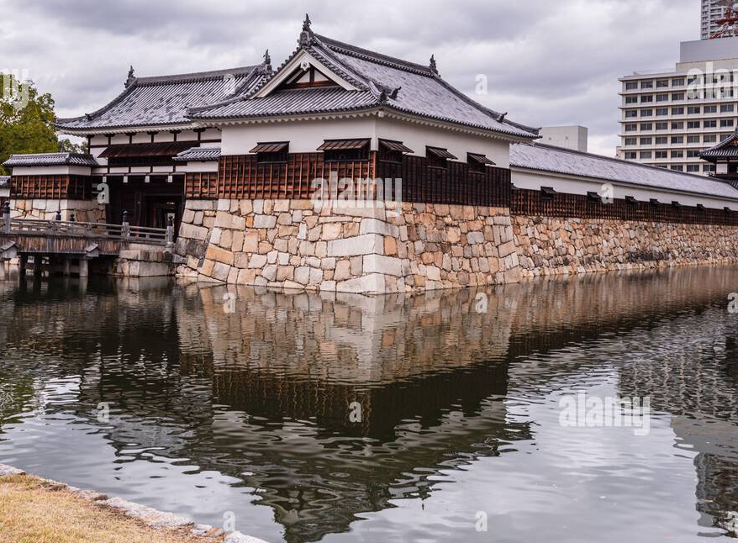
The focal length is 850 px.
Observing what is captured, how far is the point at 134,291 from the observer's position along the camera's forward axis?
32.7m

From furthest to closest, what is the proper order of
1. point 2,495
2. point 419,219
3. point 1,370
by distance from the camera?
point 419,219, point 1,370, point 2,495

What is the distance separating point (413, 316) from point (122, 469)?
622 inches

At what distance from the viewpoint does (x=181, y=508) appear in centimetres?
906

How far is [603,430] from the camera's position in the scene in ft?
42.0

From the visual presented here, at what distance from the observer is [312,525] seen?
8.77m

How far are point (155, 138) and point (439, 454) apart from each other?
37063mm

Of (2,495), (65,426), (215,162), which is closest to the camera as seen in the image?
(2,495)

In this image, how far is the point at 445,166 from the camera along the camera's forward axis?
3685 cm

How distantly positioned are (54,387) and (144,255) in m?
24.6

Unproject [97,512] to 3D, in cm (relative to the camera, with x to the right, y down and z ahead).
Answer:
(-270, 239, 853)

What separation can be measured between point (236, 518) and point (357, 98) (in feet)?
85.1

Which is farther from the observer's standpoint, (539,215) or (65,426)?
(539,215)

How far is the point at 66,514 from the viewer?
831cm

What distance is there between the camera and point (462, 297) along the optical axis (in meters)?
32.4

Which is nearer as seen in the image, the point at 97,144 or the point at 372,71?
the point at 372,71

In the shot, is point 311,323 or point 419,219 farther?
point 419,219

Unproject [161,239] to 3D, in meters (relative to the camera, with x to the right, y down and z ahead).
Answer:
(-10.34, -1.58, 42.26)

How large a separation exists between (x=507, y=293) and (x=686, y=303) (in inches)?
265

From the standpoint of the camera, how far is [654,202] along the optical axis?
5996 cm

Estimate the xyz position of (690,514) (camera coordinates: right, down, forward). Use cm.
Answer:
(344, 260, 929)

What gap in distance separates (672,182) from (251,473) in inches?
2382

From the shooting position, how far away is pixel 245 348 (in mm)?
19152
